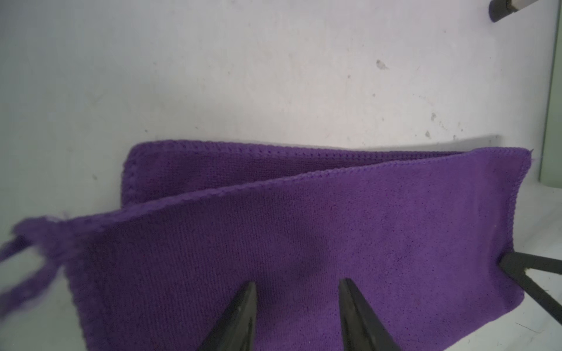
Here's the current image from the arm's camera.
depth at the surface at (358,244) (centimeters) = 11
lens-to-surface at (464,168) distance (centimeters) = 15
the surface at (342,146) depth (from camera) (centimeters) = 11
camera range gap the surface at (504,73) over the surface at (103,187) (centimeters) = 10
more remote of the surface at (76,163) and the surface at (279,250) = surface at (279,250)
